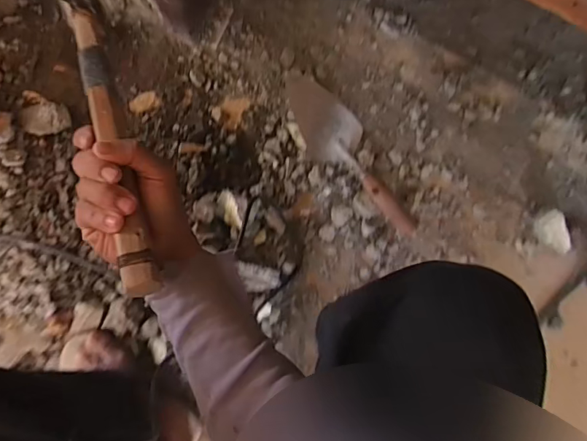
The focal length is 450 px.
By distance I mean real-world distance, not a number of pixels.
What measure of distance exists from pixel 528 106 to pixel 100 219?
73.1 centimetres

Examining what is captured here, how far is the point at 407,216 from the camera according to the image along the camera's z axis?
2.439 feet

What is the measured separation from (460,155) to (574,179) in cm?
20.8

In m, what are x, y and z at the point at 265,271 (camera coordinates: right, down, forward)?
(-0.046, 0.075, 0.708)

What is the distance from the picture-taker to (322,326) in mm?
656

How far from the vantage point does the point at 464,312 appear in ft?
1.26

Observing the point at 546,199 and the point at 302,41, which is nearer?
the point at 302,41

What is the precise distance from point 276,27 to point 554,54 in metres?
0.47

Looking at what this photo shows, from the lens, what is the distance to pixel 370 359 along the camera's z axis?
0.44 meters

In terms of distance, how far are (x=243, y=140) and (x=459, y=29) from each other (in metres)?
0.41

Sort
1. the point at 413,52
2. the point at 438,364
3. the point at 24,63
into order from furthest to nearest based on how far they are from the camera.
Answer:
the point at 413,52 → the point at 24,63 → the point at 438,364

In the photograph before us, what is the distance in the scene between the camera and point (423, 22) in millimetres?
752

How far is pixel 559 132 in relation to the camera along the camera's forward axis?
78.5 cm

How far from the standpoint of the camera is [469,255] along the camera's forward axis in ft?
2.56

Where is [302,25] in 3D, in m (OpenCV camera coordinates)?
(0.014, -0.321, 0.713)

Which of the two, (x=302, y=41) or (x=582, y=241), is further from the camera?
(x=582, y=241)

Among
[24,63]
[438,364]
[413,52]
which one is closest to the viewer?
[438,364]

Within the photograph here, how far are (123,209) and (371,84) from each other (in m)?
0.54

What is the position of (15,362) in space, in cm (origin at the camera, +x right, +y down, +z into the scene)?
(-42.6, 21.4, 67.5)

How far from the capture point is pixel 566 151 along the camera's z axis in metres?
0.79

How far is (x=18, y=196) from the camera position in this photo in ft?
2.07

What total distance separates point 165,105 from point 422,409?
1.768ft

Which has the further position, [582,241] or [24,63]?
[582,241]
